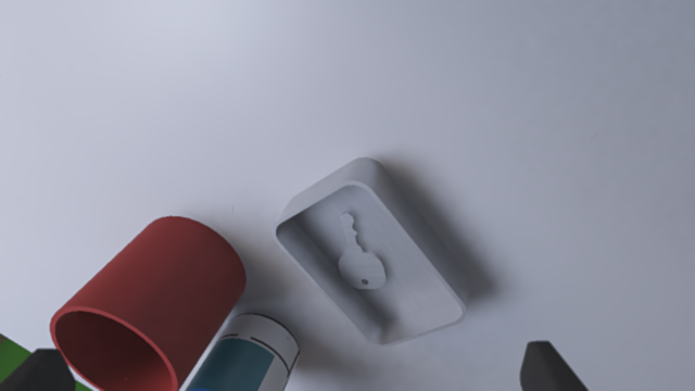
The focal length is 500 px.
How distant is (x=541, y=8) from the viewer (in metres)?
0.19

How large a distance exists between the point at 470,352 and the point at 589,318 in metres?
0.07

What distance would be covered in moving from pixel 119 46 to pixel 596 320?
10.93 inches

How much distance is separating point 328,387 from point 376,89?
0.22 metres

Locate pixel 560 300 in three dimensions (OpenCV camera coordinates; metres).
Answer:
(0.109, 0.053, 0.254)

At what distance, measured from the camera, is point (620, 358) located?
0.26 m

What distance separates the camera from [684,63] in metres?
0.18

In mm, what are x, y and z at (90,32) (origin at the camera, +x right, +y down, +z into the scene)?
(-128, -82, 248)

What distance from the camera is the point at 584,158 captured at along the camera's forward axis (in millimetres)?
212

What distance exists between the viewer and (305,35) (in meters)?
0.22

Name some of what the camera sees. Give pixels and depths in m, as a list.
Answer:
- tray [407,275]: 0.270 m
- mug [155,300]: 0.249 m
- key [359,260]: 0.270 m

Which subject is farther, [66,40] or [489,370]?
[489,370]

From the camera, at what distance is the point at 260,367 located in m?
0.29

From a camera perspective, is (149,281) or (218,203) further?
(218,203)

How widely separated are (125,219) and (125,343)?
0.08 metres

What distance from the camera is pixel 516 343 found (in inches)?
10.94

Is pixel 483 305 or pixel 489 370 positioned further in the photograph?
pixel 489 370

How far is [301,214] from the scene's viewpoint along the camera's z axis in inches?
10.56
